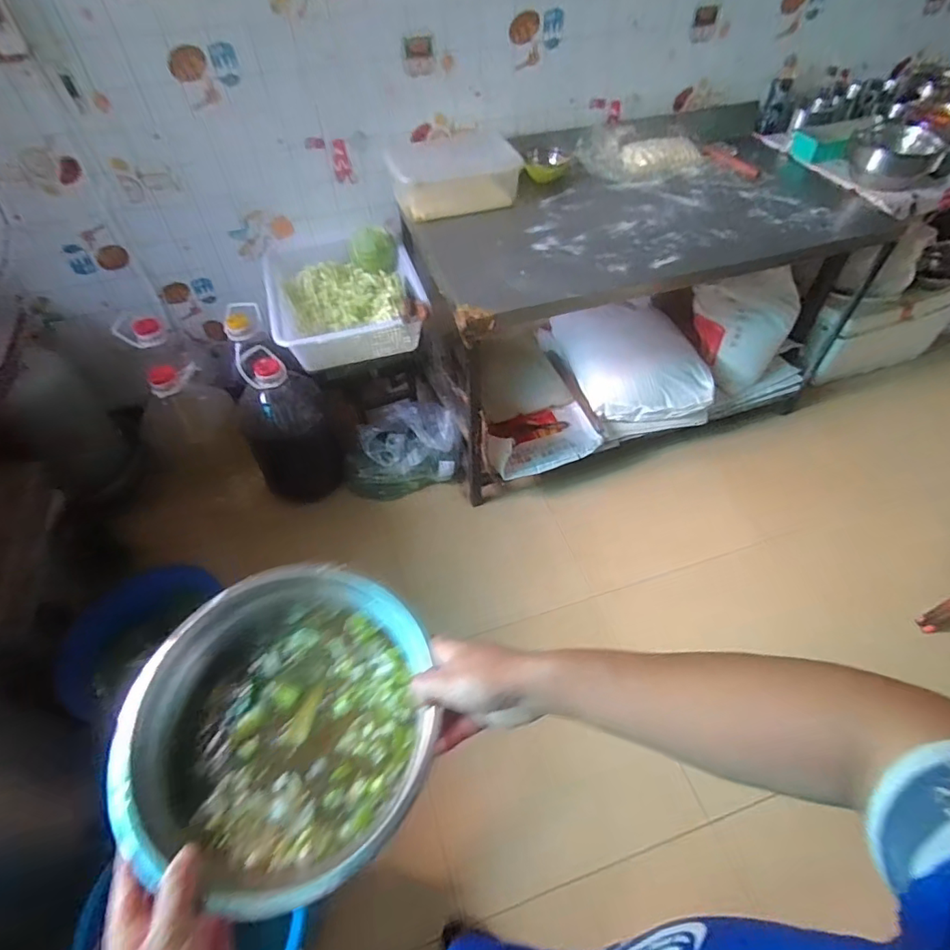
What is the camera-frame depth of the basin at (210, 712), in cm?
44.1
